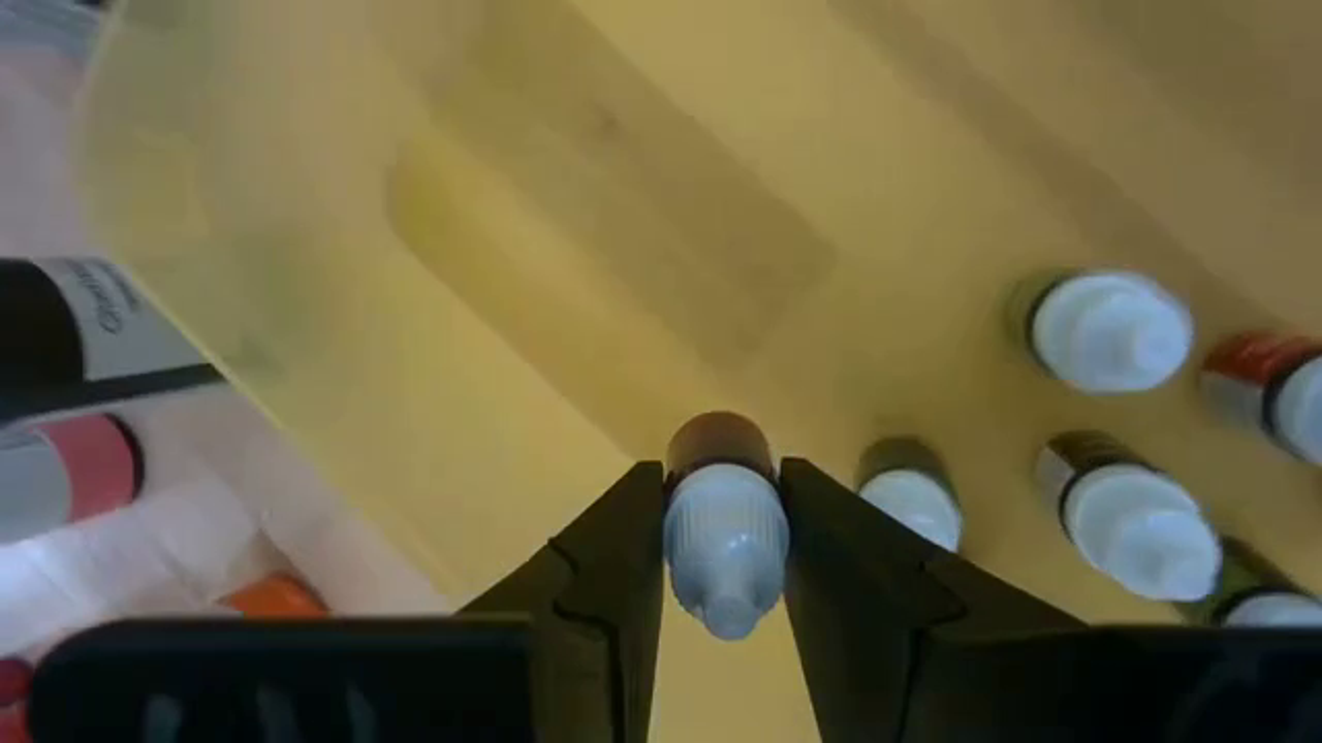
To bring the white cap at (728, 527) to the white-capped bottle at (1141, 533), is the motion to the right or to the left in the image? -> right
Check this for me: is the white-capped bottle narrower than 40 mm? -> yes
Is the width of the white cap at (728, 527) larger than 30 mm? -> no
